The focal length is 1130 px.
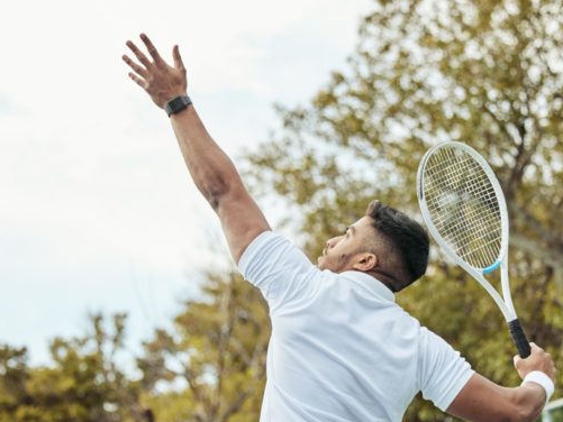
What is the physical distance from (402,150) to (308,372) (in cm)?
1415

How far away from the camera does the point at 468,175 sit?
4490 mm

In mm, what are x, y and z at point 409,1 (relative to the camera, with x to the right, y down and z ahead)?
(1911, -3127, 16863)

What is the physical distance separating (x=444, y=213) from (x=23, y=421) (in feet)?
70.1

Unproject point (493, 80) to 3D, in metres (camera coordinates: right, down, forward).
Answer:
(2.98, -1.84, 15.84)

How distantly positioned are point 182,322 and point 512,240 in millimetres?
10584

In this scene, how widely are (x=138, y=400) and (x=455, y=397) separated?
2066cm

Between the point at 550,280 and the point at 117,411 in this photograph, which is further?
the point at 117,411

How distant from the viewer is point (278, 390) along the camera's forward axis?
284 centimetres

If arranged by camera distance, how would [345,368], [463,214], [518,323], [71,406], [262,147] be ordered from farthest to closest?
[71,406] → [262,147] → [463,214] → [518,323] → [345,368]

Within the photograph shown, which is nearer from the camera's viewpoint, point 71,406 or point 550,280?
point 550,280

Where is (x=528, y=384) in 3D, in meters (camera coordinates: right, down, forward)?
(0.69, 0.48, 3.14)

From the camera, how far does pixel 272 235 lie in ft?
9.27

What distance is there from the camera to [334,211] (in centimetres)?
1752

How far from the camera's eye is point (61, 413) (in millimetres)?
24765

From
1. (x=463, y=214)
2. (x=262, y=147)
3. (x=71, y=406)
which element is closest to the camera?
(x=463, y=214)

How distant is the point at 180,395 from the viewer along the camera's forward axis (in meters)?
24.2

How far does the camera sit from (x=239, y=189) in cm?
286

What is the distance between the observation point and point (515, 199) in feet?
54.8

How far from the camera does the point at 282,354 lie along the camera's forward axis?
2837 mm

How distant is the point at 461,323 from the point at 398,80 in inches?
147

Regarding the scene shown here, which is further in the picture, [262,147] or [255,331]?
[255,331]

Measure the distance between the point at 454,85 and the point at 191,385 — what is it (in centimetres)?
586
